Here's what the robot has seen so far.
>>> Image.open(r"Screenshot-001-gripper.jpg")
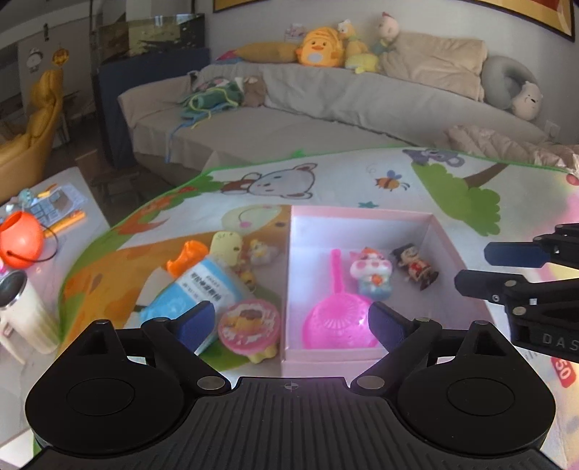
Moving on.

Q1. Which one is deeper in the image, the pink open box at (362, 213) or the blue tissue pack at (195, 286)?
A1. pink open box

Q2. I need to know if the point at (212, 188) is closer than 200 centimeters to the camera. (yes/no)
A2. Yes.

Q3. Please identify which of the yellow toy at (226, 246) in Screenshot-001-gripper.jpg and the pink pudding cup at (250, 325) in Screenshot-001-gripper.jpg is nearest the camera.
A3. pink pudding cup

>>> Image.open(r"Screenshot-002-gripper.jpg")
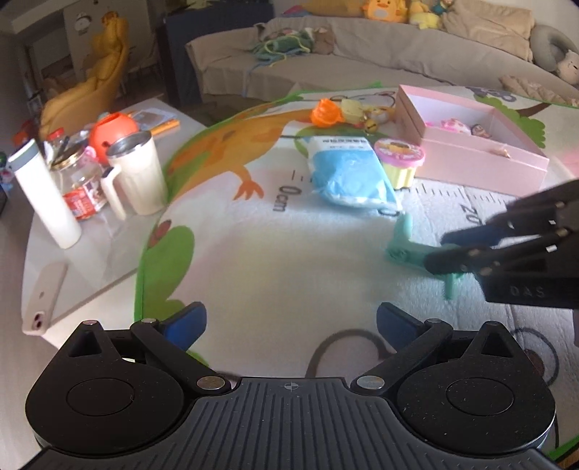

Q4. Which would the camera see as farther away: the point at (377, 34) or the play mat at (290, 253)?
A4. point at (377, 34)

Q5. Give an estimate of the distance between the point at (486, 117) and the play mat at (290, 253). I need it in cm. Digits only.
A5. 44.9

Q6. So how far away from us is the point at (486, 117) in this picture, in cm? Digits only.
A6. 35.8

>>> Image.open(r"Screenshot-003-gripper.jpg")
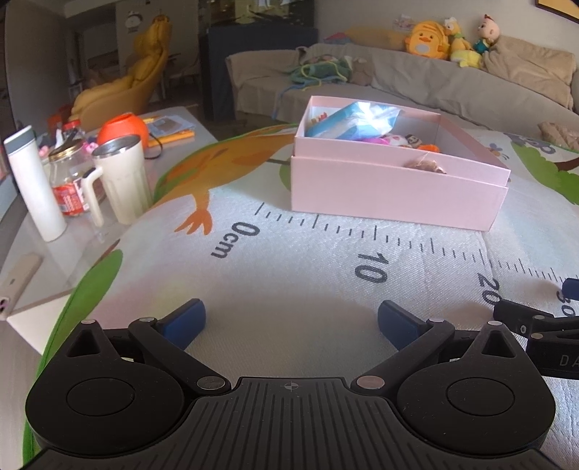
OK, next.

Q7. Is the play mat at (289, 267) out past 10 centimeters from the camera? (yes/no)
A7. Yes.

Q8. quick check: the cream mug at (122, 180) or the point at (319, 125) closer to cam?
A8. point at (319, 125)

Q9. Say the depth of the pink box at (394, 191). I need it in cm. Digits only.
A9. 20.5

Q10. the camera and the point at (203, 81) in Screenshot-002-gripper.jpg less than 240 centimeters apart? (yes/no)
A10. Yes.

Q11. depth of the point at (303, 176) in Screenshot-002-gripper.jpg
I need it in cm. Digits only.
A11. 29.6

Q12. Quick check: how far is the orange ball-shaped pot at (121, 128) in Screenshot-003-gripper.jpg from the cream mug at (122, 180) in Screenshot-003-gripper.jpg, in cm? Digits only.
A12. 31.1

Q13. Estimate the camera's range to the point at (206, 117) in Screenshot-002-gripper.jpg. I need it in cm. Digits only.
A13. 138.8

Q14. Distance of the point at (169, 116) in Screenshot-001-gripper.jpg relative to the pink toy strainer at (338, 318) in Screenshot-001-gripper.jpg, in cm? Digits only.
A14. 158.1

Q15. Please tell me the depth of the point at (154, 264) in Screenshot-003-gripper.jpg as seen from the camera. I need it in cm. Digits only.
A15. 18.0

